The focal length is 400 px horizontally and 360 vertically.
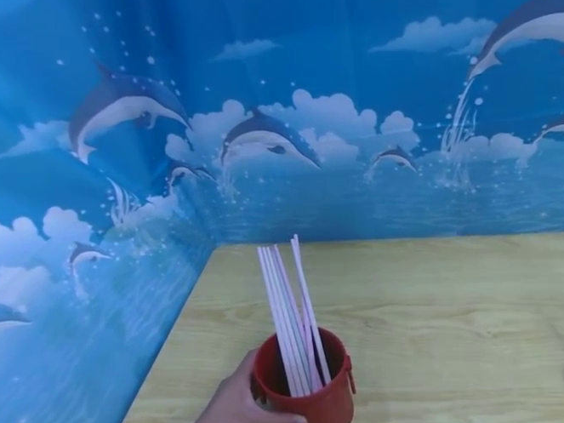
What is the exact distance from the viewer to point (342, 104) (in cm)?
54.1

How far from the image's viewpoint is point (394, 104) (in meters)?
0.529

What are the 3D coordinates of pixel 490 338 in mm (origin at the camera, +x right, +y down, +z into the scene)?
(273, 184, 510)

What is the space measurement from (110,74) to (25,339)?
0.353 metres

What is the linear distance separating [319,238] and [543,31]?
1.559ft

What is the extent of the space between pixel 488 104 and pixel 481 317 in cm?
31.7

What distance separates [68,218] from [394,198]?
469mm

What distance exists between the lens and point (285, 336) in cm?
44.4

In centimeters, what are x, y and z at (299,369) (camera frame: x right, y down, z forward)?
(1.9, 19.4, 44.3)

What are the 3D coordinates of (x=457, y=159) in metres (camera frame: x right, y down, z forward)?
(0.254, -0.083, 0.575)

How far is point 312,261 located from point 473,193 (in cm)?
29.3

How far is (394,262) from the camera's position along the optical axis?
2.217ft

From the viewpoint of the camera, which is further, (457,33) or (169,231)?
(169,231)

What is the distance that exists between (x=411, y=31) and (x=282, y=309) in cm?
37.9

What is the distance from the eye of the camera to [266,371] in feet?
1.450

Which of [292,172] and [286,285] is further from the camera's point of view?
[292,172]

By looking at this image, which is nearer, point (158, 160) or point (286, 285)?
point (286, 285)

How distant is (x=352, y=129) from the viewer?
0.562m

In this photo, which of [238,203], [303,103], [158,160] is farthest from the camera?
[238,203]

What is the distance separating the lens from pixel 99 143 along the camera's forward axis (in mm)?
546

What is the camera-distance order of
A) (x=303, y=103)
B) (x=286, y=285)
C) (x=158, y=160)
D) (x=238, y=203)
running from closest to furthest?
(x=286, y=285), (x=303, y=103), (x=158, y=160), (x=238, y=203)

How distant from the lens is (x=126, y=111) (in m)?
0.556

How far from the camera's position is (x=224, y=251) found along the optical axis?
0.745 meters
